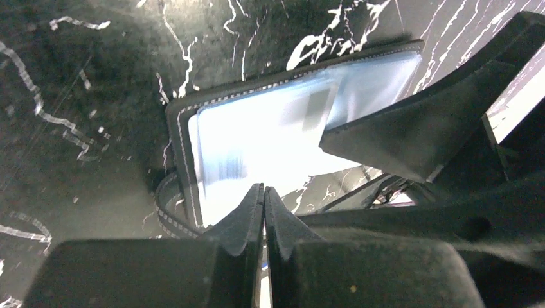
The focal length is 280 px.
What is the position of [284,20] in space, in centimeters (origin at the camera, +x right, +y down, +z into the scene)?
(0.7, -5.3, 10.8)

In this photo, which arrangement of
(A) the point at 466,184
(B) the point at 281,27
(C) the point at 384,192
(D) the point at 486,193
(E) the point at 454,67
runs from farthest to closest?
(C) the point at 384,192 → (E) the point at 454,67 → (A) the point at 466,184 → (B) the point at 281,27 → (D) the point at 486,193

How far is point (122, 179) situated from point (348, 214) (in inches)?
3.85

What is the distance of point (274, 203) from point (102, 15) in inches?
3.31

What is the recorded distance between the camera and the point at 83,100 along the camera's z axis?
88 mm

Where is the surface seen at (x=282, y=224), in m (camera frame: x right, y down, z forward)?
(0.005, 0.022, 0.090)

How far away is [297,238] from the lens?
0.079m

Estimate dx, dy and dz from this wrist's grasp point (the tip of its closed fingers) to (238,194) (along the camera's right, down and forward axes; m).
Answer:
(-0.015, 0.005, 0.018)

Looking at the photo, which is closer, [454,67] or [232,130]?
[232,130]

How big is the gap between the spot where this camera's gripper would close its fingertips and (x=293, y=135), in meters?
0.035

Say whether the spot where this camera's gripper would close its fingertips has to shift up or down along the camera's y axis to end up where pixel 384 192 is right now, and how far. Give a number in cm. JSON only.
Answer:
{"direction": "down", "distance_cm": 3.7}

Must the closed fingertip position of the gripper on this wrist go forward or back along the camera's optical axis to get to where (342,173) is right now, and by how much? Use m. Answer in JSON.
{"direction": "forward", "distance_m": 0.124}

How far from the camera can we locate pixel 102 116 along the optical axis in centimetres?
9.5

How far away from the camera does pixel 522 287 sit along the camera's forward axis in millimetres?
83

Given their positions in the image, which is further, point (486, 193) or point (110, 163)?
point (110, 163)

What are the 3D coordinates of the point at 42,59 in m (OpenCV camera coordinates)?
(-0.061, -0.026, 0.074)

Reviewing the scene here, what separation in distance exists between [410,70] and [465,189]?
80 millimetres

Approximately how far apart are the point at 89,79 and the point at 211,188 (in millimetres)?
81

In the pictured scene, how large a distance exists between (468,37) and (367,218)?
196mm

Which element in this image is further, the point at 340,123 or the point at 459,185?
the point at 340,123

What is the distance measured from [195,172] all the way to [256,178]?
1.73 inches

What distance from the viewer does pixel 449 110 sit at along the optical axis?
146 millimetres

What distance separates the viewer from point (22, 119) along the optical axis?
0.081 meters

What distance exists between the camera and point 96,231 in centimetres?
13.5

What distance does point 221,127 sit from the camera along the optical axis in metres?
0.123

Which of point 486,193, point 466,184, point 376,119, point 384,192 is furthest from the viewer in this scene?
point 384,192

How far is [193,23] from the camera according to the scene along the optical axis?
0.090 metres
